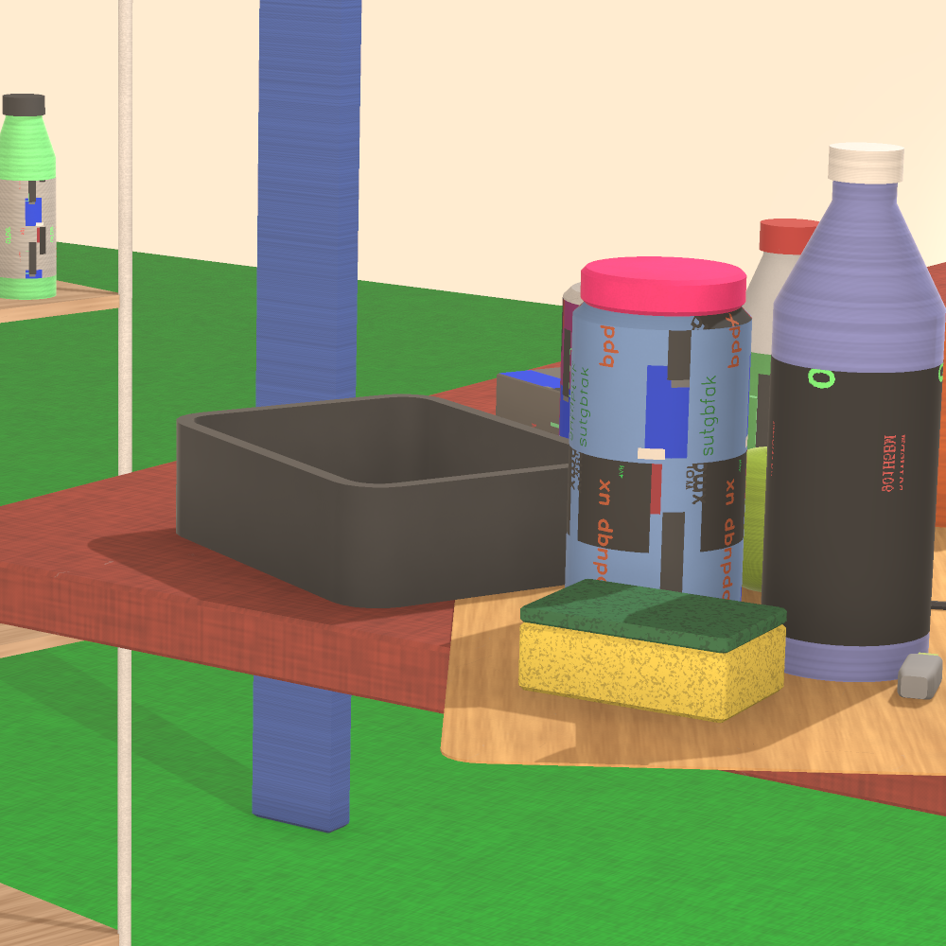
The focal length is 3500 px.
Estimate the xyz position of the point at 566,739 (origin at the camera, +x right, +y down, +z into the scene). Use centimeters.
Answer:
(3.5, 10.1, 132.5)

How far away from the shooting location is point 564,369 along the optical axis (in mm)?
1689

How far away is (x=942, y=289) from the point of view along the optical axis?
242.4 centimetres

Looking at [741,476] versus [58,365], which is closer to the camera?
[741,476]

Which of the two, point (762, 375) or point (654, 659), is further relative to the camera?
point (762, 375)

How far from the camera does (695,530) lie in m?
1.46

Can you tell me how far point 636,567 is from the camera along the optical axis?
1458 millimetres

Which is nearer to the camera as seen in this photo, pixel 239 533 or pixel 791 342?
pixel 791 342

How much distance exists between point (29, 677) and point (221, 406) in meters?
1.74

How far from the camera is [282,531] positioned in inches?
61.23

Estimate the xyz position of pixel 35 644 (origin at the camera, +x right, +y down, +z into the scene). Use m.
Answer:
(-0.314, 0.123, 2.508)

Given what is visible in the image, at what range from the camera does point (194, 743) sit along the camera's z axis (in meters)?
3.98

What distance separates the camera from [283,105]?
3540mm

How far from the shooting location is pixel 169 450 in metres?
5.56

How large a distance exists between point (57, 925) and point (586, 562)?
1.25 m

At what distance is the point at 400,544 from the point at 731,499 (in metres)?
0.15

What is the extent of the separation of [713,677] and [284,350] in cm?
227.0
